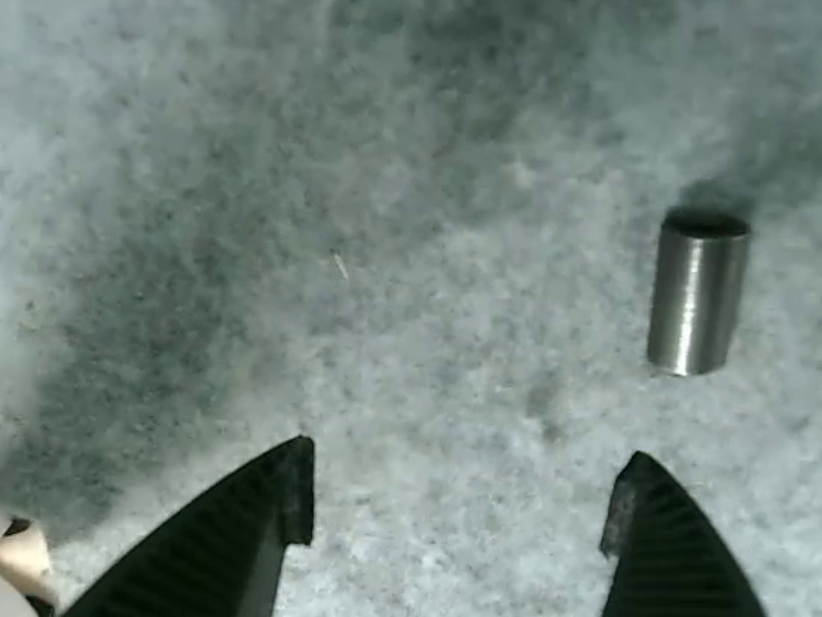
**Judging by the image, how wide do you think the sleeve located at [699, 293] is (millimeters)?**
19

